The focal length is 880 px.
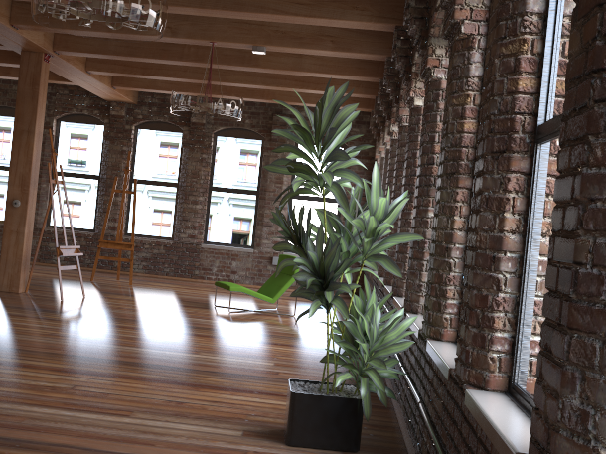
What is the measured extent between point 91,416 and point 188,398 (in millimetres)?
908

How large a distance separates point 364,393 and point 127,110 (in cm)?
1190

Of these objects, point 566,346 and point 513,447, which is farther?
point 513,447

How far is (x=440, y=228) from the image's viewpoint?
5.03 m

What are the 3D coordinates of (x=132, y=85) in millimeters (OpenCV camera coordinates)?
(-2726, -2257, 13965)

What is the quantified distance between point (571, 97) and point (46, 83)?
998cm

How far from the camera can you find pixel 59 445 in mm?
4503

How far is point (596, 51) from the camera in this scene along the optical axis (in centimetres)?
211

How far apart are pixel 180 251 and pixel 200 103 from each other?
7.00 metres

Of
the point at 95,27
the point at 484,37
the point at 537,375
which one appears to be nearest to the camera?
the point at 537,375

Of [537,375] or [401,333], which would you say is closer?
[537,375]

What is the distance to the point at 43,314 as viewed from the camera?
9376mm

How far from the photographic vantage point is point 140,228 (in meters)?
16.1

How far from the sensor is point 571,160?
7.30ft

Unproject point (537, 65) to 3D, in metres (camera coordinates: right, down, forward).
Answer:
(0.91, -0.63, 3.45)

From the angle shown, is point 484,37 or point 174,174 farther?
point 174,174

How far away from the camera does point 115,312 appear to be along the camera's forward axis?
33.5 feet

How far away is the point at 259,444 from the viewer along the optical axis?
4958 millimetres

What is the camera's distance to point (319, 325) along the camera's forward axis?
11.0 metres

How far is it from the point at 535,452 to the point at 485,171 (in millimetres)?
1515

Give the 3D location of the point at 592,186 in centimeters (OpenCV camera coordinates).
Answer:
(68, -10, 209)

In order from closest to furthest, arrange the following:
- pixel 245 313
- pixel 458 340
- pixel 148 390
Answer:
pixel 458 340, pixel 148 390, pixel 245 313

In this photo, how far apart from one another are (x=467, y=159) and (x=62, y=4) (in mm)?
2421
